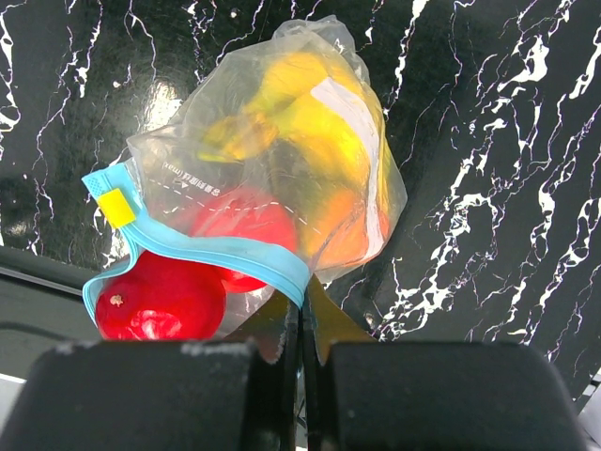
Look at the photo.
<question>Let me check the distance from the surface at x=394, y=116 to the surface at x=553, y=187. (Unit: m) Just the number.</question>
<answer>0.188</answer>
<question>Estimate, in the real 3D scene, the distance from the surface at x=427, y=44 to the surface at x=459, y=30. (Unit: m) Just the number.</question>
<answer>0.031</answer>
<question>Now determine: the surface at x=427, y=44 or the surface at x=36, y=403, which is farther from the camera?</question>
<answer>surface at x=427, y=44</answer>
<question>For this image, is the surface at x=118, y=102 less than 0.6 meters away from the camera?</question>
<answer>Yes.</answer>
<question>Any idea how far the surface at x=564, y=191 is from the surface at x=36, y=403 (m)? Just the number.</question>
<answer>0.467</answer>
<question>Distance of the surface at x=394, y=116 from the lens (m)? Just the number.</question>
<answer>0.356</answer>
